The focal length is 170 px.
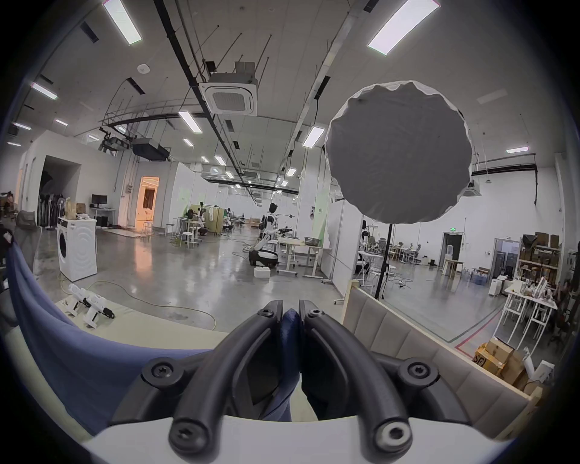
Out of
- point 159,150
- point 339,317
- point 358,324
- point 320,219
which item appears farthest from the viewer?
point 159,150

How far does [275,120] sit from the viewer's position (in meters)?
5.588

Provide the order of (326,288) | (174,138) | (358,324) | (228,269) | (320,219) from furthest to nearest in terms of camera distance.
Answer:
(174,138) > (320,219) > (228,269) > (326,288) > (358,324)

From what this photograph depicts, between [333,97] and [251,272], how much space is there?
521.1cm

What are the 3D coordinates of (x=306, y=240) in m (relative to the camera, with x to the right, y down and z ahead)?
(0.366, 0.166, 3.763)

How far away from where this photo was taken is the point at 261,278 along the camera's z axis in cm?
329.9

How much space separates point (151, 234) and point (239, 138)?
5513 mm

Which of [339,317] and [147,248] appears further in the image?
[147,248]

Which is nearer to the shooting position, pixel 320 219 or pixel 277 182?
pixel 320 219

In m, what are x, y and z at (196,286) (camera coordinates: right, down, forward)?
(-1.475, 0.850, 2.381)

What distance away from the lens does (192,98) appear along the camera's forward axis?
3232 mm

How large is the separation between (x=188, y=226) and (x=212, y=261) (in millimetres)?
2439

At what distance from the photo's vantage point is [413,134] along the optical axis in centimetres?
57.5

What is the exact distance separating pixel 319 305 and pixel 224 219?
5.469 metres

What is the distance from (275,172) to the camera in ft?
24.506

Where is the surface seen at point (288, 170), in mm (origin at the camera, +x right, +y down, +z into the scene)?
(-60, -2506, 6707)

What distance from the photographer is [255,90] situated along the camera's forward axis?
2.159 metres

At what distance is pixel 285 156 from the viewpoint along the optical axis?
6720 millimetres

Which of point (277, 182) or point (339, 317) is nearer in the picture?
point (339, 317)

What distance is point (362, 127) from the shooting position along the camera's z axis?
681mm

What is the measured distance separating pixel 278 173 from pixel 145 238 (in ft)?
19.402

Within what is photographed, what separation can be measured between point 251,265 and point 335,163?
11.570 ft

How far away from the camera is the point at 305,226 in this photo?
573.4 centimetres
